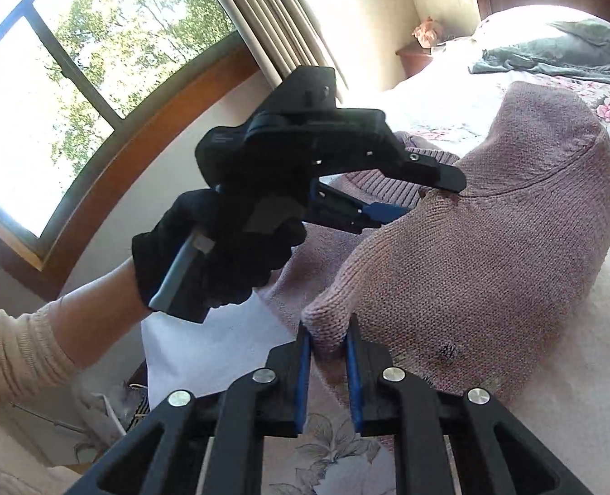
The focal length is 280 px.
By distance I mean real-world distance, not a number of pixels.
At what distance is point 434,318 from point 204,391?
0.276m

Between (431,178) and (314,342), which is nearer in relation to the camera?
(314,342)

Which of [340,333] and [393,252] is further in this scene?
[393,252]

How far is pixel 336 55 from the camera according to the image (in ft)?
3.446

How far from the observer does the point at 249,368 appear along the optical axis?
267mm

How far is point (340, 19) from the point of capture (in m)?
1.080

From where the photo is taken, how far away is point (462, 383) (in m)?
0.107

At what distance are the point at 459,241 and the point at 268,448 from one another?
0.782 feet

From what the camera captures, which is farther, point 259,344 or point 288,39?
point 288,39

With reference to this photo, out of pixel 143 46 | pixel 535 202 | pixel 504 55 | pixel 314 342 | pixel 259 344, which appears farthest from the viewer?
pixel 143 46

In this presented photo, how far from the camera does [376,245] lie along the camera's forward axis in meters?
0.142

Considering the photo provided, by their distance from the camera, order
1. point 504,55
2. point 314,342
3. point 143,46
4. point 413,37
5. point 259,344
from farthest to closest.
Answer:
point 413,37, point 143,46, point 504,55, point 259,344, point 314,342

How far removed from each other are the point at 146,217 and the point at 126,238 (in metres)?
0.137

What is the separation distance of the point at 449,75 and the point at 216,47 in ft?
3.076

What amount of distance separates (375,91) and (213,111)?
3.203ft

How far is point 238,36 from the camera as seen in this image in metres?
0.939

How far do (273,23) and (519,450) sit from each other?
4.027 feet

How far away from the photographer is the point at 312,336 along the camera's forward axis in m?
0.108

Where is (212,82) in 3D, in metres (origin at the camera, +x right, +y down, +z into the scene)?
(-0.401, -0.688, 0.966)

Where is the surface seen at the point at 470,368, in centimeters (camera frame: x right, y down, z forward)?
(8.0, 5.9, 10.8)

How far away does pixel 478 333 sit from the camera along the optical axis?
0.114 m

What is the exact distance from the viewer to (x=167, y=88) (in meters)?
0.910

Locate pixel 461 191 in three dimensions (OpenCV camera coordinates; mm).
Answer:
(104, -39, 162)
